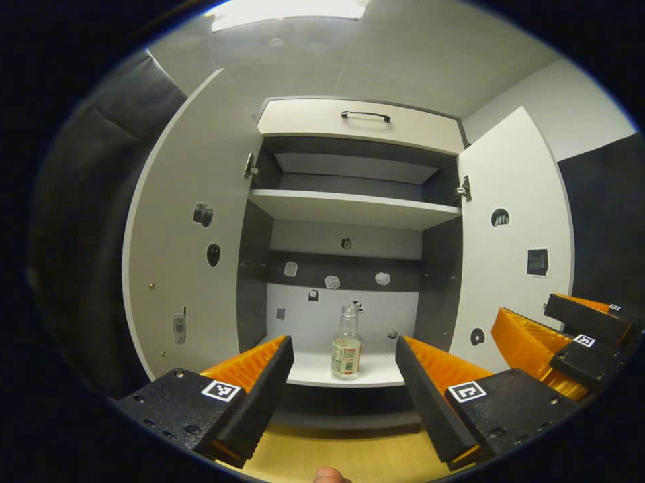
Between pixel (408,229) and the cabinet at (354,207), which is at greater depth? Pixel (408,229)
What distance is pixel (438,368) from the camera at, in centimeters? ~8.5 cm
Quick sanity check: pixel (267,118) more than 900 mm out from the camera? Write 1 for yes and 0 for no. 0
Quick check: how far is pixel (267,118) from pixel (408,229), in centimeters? ~54.1 cm
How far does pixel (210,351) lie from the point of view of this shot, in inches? ~10.4 in
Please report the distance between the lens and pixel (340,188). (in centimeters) ~66.7 cm
